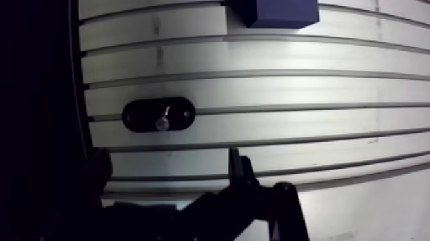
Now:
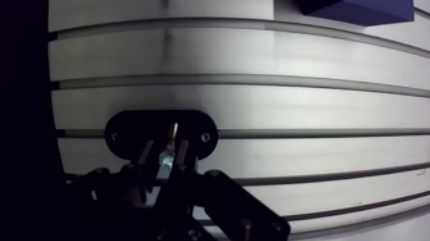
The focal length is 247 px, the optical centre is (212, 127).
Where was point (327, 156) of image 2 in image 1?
[279, 125]
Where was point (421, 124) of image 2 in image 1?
[365, 99]
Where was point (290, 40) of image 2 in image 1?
[241, 45]
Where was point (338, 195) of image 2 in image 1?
[293, 157]
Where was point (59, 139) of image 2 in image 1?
[89, 123]
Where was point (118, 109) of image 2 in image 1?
[130, 100]
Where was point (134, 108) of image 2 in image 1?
[141, 98]
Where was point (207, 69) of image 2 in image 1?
[186, 70]
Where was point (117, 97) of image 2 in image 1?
[130, 92]
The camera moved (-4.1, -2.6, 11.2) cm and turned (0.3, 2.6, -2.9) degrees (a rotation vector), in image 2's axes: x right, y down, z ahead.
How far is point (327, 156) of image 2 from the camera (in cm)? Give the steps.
Same point in image 1: (279, 125)
Lens distortion: too large to triangulate
Depth ≈ 23.5 cm
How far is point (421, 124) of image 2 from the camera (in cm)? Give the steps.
Same point in image 1: (365, 99)
Lens distortion: too large to triangulate
Depth ≈ 22.9 cm
